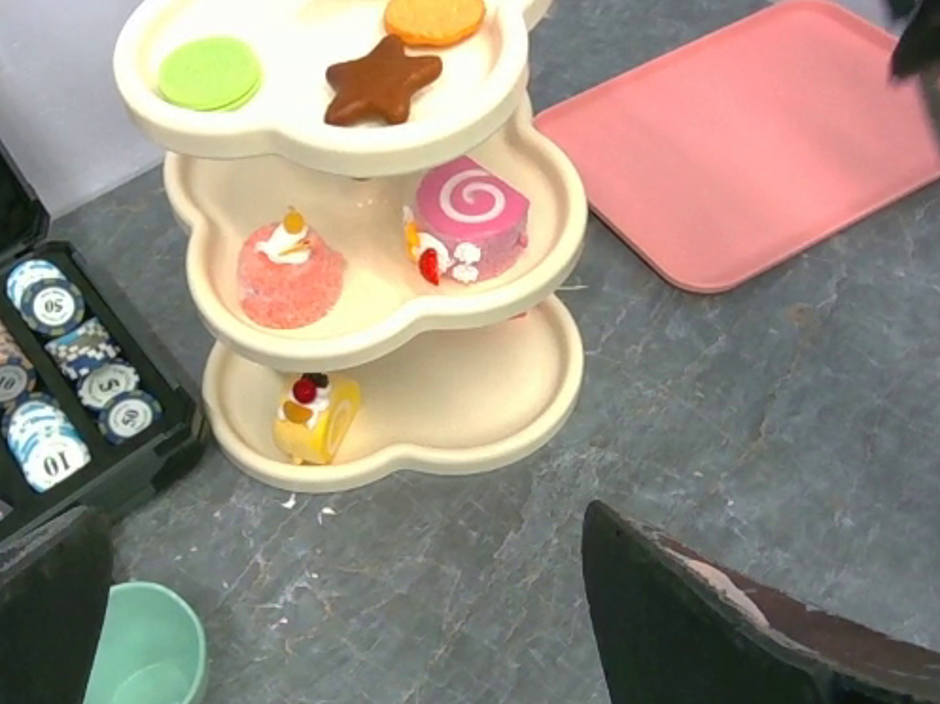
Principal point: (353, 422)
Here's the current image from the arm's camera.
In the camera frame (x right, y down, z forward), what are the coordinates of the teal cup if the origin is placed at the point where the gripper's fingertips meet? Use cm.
[-11.2, 12.3, 30.5]

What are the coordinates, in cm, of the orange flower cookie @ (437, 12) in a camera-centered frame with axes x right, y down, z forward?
[3.6, -17.5, 34.7]

